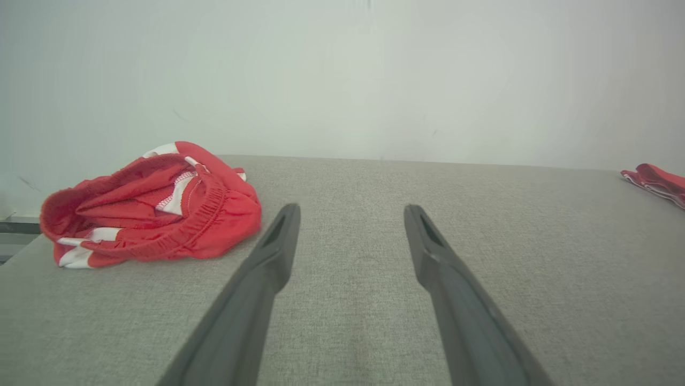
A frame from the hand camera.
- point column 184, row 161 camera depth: 274 mm.
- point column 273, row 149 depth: 618 mm.
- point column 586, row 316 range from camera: 200 mm.
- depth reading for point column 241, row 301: 66 mm.
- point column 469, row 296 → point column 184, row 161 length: 290 mm.
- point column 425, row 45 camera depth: 521 mm.
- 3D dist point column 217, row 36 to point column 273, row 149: 249 mm.
